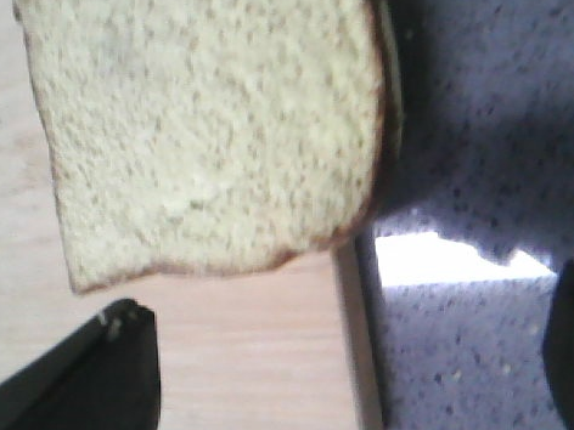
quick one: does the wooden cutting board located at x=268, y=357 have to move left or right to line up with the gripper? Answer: right
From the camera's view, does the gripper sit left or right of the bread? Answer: right
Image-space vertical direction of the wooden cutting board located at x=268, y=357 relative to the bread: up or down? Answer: down
